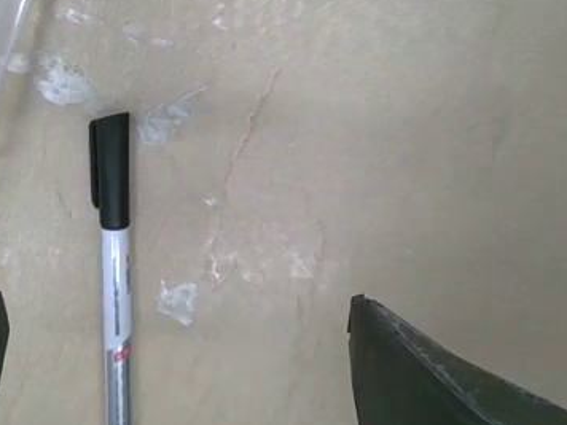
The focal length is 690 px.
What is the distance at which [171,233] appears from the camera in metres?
0.252

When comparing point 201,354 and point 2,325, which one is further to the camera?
point 201,354

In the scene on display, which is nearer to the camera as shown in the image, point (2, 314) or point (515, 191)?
point (2, 314)

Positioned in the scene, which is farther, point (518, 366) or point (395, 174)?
point (518, 366)

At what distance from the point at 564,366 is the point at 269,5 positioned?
190mm

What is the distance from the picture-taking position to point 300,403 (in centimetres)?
28.1

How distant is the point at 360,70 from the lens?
247 millimetres

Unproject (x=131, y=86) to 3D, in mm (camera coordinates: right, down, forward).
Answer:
(-54, -44, 235)

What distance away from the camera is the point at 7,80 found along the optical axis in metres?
0.227

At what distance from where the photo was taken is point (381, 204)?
0.262 meters

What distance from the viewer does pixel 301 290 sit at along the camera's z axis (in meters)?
0.267

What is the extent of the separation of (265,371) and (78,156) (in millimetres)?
112

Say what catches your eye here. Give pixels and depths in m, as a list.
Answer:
- marker (115, 290): 0.247 m
- counter (480, 50): 0.251 m

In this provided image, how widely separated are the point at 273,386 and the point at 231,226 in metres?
0.069

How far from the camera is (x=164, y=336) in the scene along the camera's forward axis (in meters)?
0.264

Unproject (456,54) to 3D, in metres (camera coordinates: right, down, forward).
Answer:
(0.061, -0.056, 0.250)

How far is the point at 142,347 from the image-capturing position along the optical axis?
0.866 ft

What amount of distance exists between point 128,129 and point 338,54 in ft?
0.257
